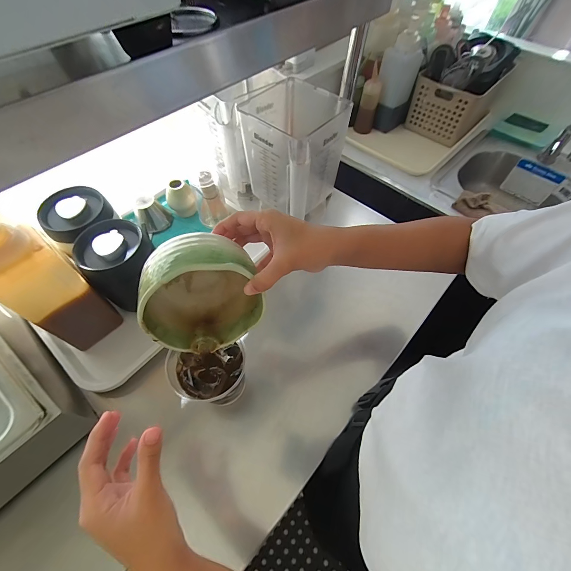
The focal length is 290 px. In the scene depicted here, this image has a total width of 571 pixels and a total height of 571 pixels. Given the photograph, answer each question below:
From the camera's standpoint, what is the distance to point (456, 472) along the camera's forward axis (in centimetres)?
19.7

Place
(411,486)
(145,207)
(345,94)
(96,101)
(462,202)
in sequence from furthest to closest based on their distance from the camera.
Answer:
(462,202) > (145,207) > (345,94) > (96,101) > (411,486)

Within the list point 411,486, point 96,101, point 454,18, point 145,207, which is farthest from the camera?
point 454,18

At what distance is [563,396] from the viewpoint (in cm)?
16.4

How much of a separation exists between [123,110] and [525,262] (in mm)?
543

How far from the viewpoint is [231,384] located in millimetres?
340

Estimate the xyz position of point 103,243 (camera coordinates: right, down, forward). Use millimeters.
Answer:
(-262, -60, 410)

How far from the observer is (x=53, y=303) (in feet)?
1.197

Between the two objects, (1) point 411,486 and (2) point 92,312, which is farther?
(2) point 92,312

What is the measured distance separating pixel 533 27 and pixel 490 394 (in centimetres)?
234.9

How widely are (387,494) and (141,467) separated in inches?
8.04

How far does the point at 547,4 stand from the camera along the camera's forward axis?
151.1 centimetres

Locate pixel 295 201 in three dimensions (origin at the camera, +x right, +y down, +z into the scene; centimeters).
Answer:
(1.7, -13.8, 46.6)

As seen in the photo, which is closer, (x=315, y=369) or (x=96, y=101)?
(x=96, y=101)

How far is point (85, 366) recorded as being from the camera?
17.48 inches

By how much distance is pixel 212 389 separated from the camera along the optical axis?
0.340m

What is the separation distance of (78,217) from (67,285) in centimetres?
13.7

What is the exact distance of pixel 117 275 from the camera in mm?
412

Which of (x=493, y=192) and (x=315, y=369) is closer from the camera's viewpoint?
(x=315, y=369)

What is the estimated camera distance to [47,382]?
413 millimetres

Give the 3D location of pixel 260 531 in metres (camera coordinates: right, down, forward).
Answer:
(-0.037, 0.371, 0.431)

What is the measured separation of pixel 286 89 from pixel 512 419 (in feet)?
1.812

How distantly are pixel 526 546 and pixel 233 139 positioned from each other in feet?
1.821
